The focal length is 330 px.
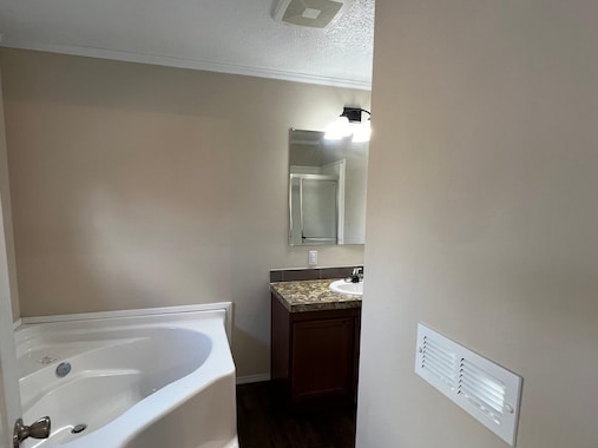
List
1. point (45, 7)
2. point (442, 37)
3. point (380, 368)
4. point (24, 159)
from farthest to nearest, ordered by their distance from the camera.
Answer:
point (24, 159)
point (45, 7)
point (380, 368)
point (442, 37)

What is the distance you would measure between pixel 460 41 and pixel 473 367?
736 millimetres

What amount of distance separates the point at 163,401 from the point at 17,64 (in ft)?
7.19

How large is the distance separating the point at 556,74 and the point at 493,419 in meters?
0.67

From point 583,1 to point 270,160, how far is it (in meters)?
2.15

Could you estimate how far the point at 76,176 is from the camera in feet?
7.14

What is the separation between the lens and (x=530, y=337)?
2.06ft

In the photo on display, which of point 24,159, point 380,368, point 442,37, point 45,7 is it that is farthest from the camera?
point 24,159

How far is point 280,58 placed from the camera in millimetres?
2323

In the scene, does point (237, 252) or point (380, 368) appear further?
point (237, 252)

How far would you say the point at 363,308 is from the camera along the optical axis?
1198 mm

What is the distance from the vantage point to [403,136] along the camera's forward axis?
39.0 inches

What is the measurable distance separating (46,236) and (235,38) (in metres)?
1.75

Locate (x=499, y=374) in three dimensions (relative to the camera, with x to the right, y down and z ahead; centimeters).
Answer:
(41, 31, 68)

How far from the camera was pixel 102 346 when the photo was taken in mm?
2170

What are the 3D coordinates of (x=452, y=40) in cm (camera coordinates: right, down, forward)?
(36, -42, 82)

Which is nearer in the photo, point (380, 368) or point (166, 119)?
point (380, 368)

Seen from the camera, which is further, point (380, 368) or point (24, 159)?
point (24, 159)

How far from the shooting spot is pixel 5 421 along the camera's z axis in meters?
0.63

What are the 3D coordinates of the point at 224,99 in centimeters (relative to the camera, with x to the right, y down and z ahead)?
(-54, -89, 246)

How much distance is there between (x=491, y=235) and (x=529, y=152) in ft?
0.57

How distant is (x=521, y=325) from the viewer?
2.11ft

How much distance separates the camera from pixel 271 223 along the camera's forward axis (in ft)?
8.65
